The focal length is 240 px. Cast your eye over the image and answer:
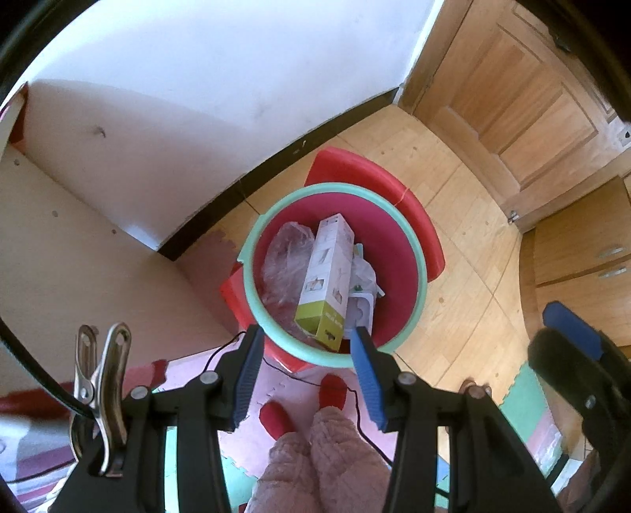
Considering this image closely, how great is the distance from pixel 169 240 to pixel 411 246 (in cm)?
66.8

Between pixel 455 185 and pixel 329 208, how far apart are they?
0.91m

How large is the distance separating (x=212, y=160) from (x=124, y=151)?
25.9 centimetres

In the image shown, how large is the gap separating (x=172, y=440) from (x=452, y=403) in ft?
3.25

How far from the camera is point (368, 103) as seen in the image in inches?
33.15

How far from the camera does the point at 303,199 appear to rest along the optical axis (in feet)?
0.98

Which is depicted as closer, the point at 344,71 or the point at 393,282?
the point at 393,282

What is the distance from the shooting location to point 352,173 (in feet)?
1.11

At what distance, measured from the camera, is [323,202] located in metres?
0.32

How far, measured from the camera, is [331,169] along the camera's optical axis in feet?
1.15

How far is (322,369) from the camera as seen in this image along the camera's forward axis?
73.1cm

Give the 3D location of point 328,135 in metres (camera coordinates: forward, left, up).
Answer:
(0.853, -0.073, 0.523)

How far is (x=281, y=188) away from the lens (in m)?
0.83

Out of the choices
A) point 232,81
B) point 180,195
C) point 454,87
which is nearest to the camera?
point 232,81

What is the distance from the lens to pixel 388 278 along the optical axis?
375 mm

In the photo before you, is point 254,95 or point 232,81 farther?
point 254,95

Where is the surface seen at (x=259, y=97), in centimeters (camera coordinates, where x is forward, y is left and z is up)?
(48.3, 12.4, 42.0)
